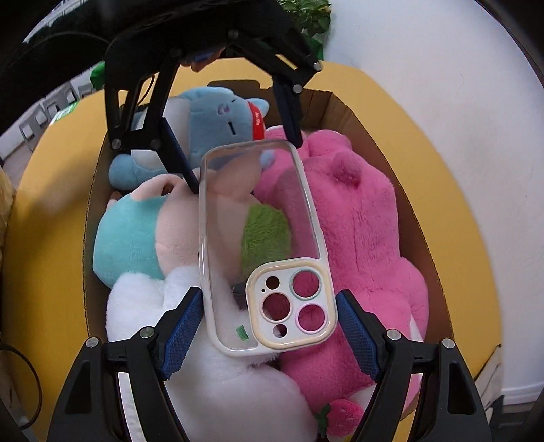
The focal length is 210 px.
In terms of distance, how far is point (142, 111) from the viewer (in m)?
0.219

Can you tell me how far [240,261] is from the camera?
0.139m

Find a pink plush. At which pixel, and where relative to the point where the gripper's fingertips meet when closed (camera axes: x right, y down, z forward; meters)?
[360, 238], offset (0.075, -0.033, 0.032)

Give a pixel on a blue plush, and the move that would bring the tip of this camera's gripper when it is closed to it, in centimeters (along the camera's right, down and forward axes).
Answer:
(217,112), offset (-5.7, -16.9, 6.6)

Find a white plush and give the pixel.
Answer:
[217,384]

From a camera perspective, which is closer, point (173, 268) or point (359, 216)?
point (173, 268)

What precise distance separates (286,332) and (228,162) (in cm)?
12.6

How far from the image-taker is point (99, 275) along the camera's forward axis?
0.144 m

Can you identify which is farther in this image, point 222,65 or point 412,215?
point 222,65

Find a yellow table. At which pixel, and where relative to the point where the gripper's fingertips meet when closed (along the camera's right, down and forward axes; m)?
[438, 163], offset (0.494, -0.244, 0.305)

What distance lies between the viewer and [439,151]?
1.387 ft

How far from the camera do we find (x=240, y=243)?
14.3 cm

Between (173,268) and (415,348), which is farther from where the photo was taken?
(173,268)

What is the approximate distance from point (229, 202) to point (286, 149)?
62 mm

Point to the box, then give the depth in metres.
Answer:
[343, 108], 0.268 metres

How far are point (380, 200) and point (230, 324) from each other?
160 mm

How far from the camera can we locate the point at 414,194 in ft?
1.156

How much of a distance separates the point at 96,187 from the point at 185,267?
0.156 m

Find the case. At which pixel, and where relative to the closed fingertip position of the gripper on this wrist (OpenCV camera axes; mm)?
(265, 245), offset (-4, -29, 18)

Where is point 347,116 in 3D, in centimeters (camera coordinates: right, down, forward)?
(11.9, -17.9, 26.6)

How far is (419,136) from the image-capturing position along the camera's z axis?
1.550ft

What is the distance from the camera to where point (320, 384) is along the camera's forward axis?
4.51 inches

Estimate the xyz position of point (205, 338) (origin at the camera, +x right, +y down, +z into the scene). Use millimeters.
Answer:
(-38, 61, 108)
